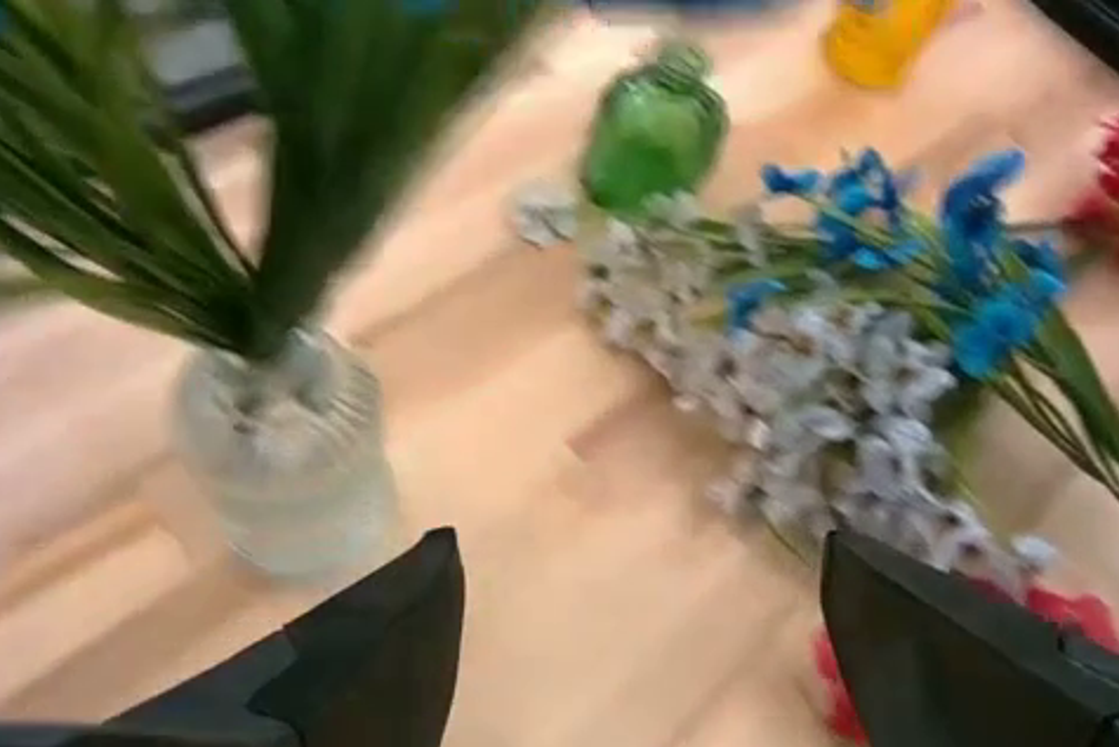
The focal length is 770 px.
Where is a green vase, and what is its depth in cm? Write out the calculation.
Position in the image: (663, 121)
Edge pixels: (600, 111), (716, 150)
Span in pixels = √((716 − 600)² + (150 − 111)²) = 122 px
Real span ≈ 6.2 cm
Depth = focal length × real span ÷ span in pixels = 770 × 6.2 ÷ 122 = 39.1 cm
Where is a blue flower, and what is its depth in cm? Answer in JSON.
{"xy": [752, 293], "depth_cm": 37.3}
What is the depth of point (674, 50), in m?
0.350
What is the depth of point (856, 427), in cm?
32.4
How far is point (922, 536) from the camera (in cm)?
30.9
